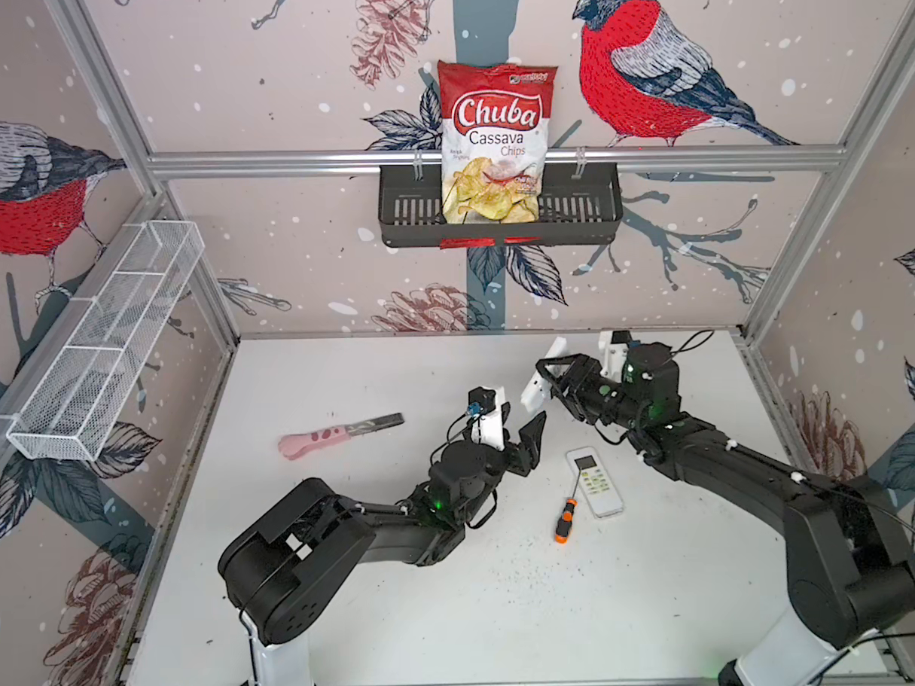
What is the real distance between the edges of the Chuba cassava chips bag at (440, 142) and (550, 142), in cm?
17.4
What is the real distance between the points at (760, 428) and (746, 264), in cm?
34.1
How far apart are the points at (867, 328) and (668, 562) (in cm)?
51.3
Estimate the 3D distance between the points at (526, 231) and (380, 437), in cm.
47.3
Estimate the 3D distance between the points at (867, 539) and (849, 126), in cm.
75.1
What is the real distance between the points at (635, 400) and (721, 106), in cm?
55.1
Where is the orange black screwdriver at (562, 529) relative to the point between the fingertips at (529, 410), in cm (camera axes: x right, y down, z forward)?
6.3, 20.2, 5.7
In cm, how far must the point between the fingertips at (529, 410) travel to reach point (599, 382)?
12.0
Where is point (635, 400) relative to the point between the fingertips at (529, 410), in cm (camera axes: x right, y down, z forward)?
12.7, -2.1, -12.6
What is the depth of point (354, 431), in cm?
104.9
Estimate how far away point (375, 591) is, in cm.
87.2
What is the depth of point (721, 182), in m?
1.019
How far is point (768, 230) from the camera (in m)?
1.079
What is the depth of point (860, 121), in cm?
89.4
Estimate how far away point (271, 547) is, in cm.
50.8
